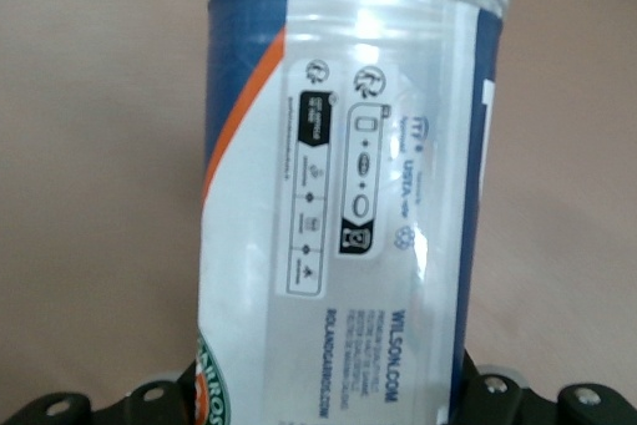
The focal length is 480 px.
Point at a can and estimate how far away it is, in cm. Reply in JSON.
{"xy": [352, 56], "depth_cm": 10.2}
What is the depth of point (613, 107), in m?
0.283
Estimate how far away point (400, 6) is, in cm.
10.3
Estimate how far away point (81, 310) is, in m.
0.271
